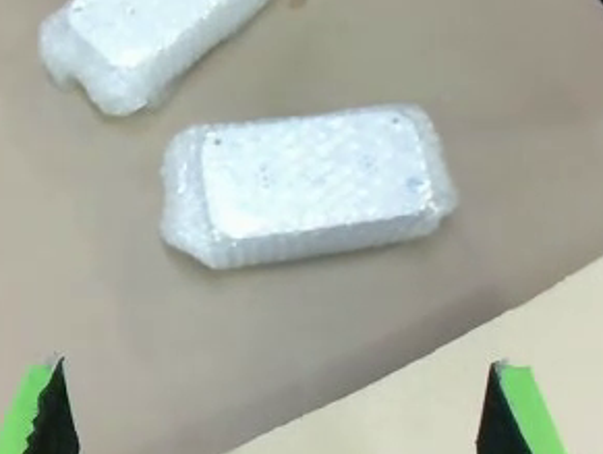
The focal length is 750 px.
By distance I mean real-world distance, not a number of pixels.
Operator: Please compute the straight-line distance between the point at (301,376) and the point at (85,336).
Robot: Roughly 134 mm.
Operator: Does the camera see the point at (467,440) from a shorter distance than the point at (301,376)? Reply YES or NO.
Robot: YES.
Operator: How much distance lies between the point at (270,272) and the point at (570,229), point to point?
Robot: Roughly 213 mm.
Operator: What's the distance to the point at (374,204) from the camera position?
Robot: Roughly 440 mm.
Operator: Give me the direct distance from the point at (102,202) to the point at (374,204).
Robot: Roughly 174 mm.
Operator: Estimate depth: the point at (570,229).
Robot: Roughly 508 mm.
Operator: So is the point at (270,272) further from the camera than 300 mm, would you say? Reply YES or NO.
Robot: YES.
